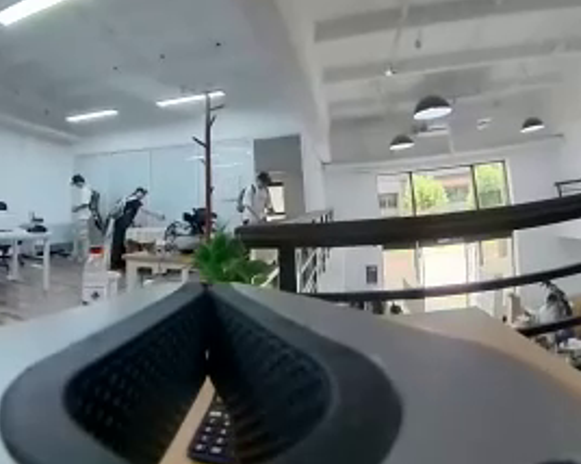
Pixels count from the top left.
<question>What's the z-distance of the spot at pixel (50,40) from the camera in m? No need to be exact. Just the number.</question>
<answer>3.6</answer>
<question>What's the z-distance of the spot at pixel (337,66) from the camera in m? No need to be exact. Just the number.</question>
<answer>5.8</answer>
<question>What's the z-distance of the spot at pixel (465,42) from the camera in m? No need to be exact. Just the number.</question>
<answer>5.0</answer>
